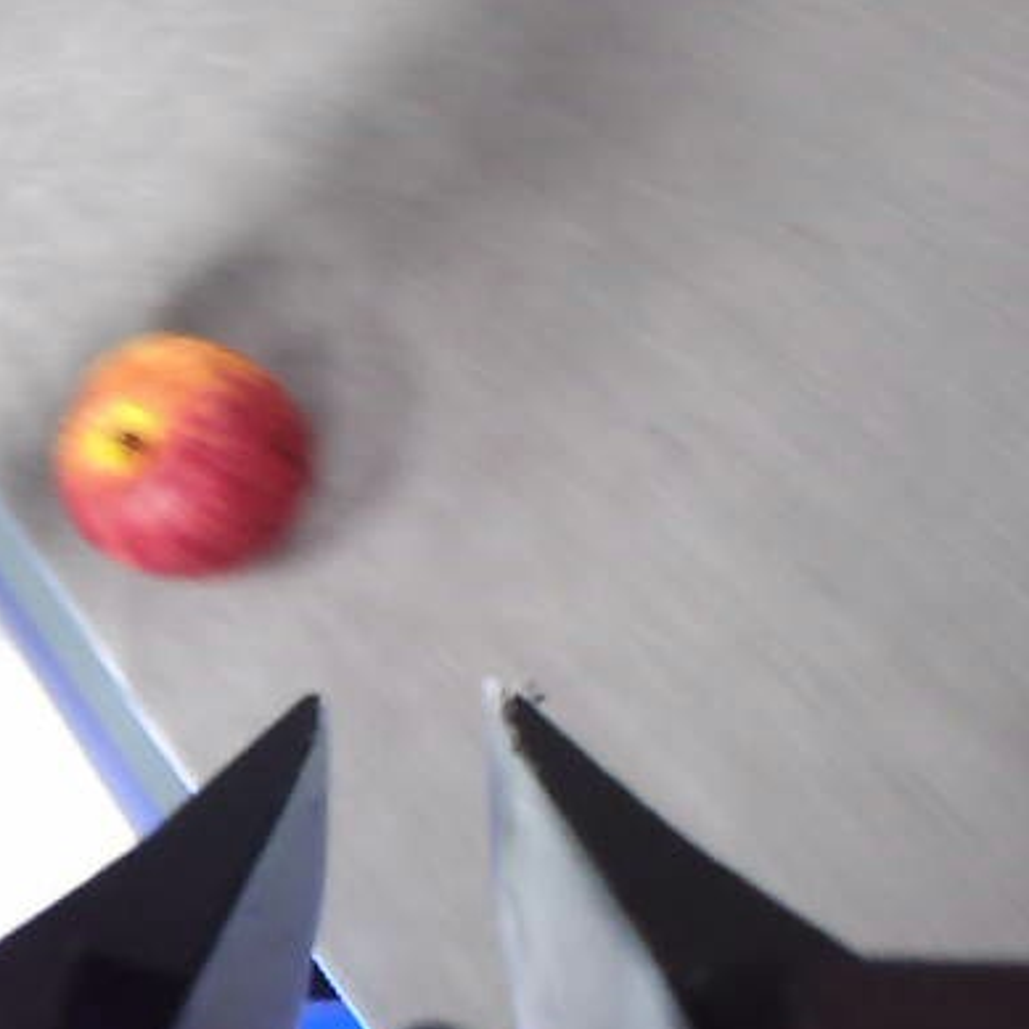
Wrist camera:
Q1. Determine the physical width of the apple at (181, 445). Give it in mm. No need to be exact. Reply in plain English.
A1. Best guess: 73 mm.

